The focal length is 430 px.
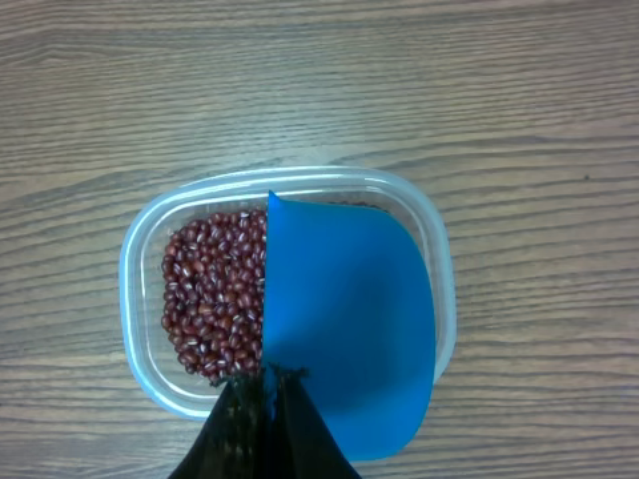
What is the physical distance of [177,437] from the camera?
0.887ft

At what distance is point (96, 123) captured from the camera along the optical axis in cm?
27.3

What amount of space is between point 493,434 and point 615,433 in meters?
0.075

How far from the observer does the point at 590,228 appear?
289mm

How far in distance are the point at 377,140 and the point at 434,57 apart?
6.6cm

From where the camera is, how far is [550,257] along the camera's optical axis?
287mm

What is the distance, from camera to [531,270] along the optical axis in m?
0.286

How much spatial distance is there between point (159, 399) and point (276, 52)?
0.221 m

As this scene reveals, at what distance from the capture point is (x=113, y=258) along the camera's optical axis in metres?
0.271

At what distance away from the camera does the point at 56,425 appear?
266 mm

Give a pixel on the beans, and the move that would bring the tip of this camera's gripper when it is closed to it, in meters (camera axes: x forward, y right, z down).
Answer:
[213, 300], offset (0.125, -0.045, -0.003)

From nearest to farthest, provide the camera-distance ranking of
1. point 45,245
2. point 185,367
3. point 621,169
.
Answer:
point 185,367, point 45,245, point 621,169

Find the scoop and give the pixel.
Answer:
[346, 319]

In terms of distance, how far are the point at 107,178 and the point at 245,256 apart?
12.2 centimetres

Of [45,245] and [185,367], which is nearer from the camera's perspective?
[185,367]

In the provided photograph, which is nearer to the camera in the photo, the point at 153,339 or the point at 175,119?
the point at 153,339

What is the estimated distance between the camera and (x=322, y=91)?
28.2cm

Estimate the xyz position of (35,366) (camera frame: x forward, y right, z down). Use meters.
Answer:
(0.266, -0.188, 0.084)

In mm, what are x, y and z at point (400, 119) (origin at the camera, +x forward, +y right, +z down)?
(285, 51, -78)
